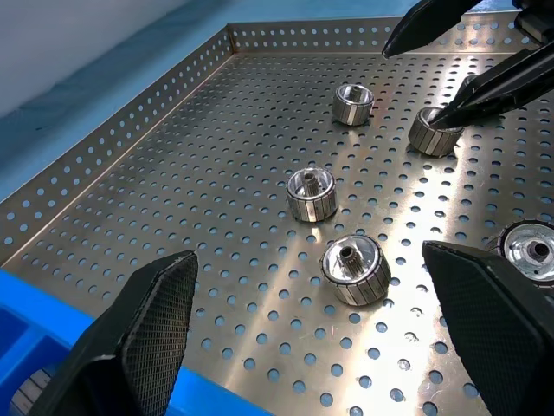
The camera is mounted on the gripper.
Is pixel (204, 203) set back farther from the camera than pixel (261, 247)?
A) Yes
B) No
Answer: A
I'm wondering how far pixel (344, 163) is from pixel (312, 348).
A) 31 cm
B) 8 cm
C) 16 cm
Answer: C
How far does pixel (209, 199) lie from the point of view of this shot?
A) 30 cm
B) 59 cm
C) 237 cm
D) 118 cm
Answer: A
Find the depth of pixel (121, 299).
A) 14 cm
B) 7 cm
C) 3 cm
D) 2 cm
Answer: B
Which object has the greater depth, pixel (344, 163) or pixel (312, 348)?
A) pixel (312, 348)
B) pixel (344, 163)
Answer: B
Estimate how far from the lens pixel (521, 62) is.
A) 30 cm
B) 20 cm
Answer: B
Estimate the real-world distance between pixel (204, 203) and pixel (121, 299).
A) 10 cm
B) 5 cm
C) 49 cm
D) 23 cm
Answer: D
